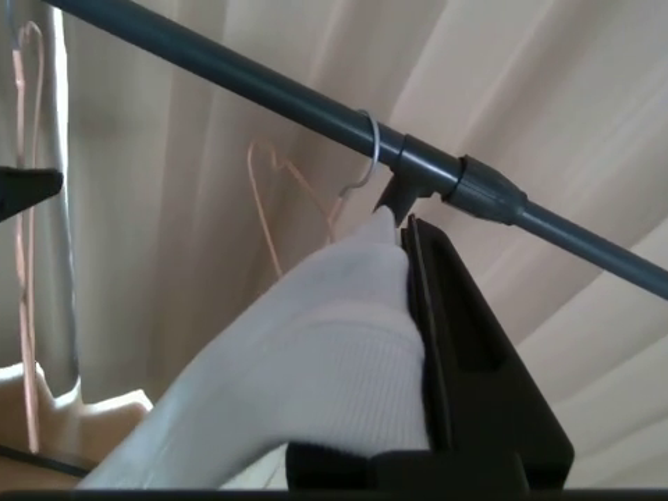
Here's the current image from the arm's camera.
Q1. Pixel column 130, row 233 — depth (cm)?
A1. 77.6 centimeters

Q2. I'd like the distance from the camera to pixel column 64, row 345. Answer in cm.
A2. 106.0 centimeters

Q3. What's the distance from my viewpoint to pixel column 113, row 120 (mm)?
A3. 618 millimeters

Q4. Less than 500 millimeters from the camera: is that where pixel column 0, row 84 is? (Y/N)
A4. N

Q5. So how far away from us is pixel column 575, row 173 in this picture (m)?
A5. 0.512 meters

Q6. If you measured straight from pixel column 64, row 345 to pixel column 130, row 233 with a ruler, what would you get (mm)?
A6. 464 millimeters

